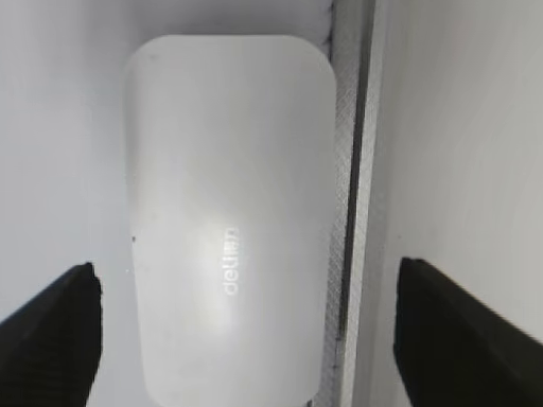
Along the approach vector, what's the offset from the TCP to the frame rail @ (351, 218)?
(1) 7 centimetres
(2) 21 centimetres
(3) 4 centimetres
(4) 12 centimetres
1
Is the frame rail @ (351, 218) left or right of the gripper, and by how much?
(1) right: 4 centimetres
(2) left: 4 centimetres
1
